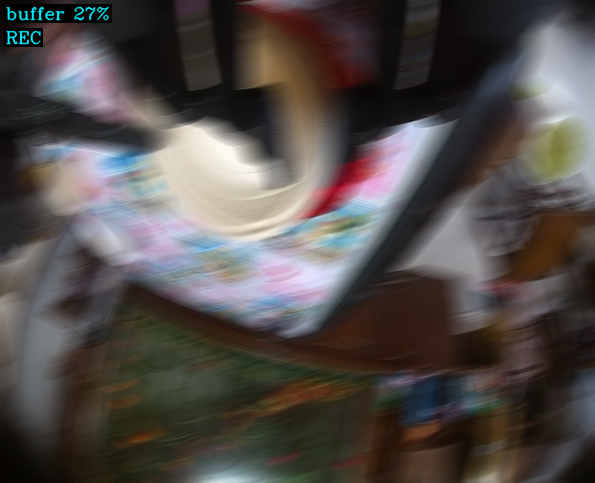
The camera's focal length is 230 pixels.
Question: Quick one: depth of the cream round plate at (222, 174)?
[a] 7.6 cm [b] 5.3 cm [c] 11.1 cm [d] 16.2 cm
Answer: [d]

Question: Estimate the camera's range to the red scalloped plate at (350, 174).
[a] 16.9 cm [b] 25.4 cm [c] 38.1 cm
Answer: [a]

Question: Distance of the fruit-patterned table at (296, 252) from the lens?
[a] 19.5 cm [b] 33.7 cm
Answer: [b]

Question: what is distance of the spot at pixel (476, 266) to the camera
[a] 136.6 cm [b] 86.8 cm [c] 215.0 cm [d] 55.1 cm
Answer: [a]

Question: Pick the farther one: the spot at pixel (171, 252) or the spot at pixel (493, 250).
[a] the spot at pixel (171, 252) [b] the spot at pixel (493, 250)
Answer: [b]

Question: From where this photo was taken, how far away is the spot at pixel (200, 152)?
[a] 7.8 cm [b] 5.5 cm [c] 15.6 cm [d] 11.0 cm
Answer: [c]

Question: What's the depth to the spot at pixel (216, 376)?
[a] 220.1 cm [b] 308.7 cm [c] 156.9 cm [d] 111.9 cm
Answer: [d]

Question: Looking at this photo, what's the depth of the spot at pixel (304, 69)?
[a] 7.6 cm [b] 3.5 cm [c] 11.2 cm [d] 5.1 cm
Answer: [a]

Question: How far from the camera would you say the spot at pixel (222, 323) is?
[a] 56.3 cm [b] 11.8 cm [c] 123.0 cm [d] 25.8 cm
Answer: [c]

